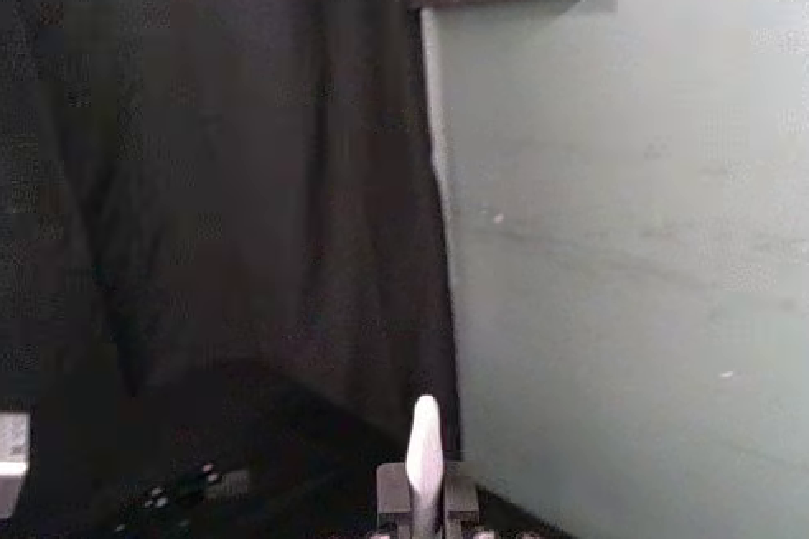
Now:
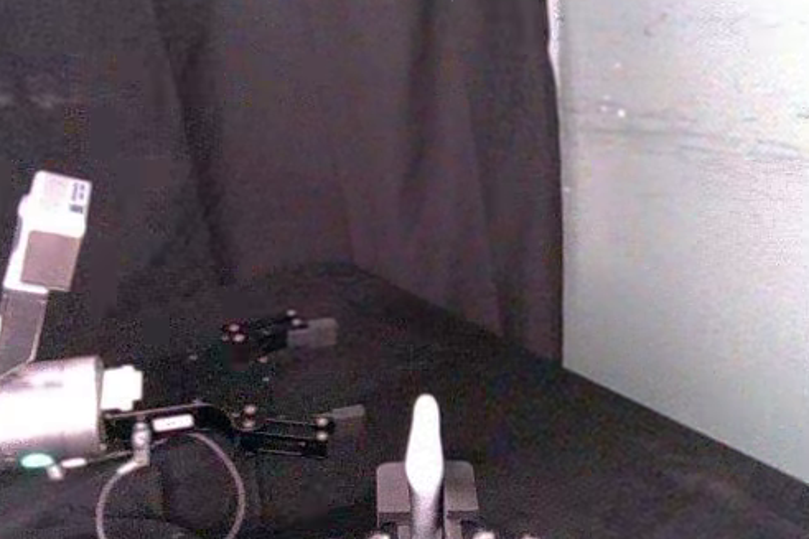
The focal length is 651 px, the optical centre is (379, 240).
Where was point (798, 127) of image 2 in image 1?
[640, 244]
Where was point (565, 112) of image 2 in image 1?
[450, 214]
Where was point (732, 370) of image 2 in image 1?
[601, 443]
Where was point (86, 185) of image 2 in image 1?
[23, 419]
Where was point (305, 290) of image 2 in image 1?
[215, 399]
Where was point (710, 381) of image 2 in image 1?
[584, 453]
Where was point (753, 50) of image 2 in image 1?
[602, 177]
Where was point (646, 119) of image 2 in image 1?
[519, 225]
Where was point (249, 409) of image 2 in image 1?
out of view
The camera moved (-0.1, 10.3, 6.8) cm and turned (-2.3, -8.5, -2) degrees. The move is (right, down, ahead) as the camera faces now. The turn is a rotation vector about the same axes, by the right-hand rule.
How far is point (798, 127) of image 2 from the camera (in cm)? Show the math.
Same point in image 1: (640, 244)
Lens distortion: small
With the camera's turn undone = (640, 244) rotated by (2.3, 8.5, 2) degrees = (760, 229)
Shift in y = 229 - 127 = 102 px
Pixels from centre = 229 - 240 = -11 px
Depth = (focal length · move down - pixels from centre · move ahead) / shift = (651 · 10.3 - (-11) · 6.8) / 102 = (6705.3 - (-74.8)) / 102 = 6780.1 / 102 = 66.5 cm
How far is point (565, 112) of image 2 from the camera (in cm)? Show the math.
Same point in image 1: (450, 214)
Lens distortion: small
With the camera's turn undone = (450, 214) rotated by (2.3, 8.5, 2) degrees = (552, 191)
Shift in y = 191 - 112 = 79 px
Pixels from centre = 191 - 240 = -49 px
Depth = (focal length · move down - pixels from centre · move ahead) / shift = (651 · 10.3 - (-49) · 6.8) / 79 = (6705.3 - (-333.2)) / 79 = 7038.5 / 79 = 89.1 cm
